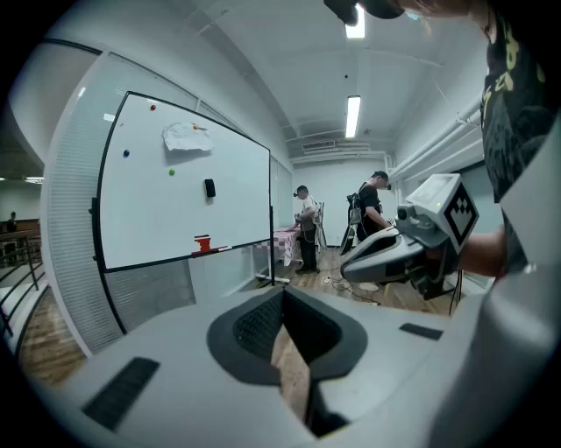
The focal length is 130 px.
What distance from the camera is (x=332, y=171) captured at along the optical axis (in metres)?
3.976

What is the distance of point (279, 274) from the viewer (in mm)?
2236

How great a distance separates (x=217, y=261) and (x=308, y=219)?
5.022 ft

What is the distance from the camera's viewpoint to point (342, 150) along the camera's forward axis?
3.518m

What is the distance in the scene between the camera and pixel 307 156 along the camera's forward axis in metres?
3.966

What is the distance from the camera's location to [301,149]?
4.041m

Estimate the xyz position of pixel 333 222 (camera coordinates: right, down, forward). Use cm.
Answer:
(165.8, -2.9, 395.8)

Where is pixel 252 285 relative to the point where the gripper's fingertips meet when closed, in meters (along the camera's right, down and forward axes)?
(-0.438, 0.887, 1.748)

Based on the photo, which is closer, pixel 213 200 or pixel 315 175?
pixel 213 200

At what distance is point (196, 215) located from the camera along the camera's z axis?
0.681 meters

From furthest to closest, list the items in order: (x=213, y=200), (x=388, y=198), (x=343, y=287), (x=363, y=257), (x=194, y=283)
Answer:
(x=388, y=198), (x=343, y=287), (x=194, y=283), (x=213, y=200), (x=363, y=257)

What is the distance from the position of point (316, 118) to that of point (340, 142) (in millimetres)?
1099

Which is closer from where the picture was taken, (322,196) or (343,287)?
(343,287)

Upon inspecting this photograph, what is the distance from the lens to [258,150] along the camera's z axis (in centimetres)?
108.8

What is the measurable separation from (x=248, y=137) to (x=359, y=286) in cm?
222.9

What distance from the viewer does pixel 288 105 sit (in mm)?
2465

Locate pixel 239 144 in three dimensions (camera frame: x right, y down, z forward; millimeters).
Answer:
(-319, -619, 919)

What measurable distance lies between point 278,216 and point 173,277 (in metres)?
2.497

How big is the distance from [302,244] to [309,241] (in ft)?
0.466

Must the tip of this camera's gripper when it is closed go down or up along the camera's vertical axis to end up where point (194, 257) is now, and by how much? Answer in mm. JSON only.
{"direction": "down", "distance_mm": 142}

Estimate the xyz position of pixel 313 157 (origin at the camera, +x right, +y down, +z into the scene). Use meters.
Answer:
(1.049, -2.106, 3.892)

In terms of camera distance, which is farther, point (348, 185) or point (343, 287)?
point (348, 185)

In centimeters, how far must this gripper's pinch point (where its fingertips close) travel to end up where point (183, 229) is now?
73.4

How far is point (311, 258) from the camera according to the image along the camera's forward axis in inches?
89.07

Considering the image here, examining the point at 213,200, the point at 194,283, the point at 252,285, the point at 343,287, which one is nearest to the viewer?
the point at 213,200

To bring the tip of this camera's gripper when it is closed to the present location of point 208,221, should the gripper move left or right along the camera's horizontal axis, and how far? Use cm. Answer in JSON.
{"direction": "left", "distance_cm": 44.7}

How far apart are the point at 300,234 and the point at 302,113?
2979mm
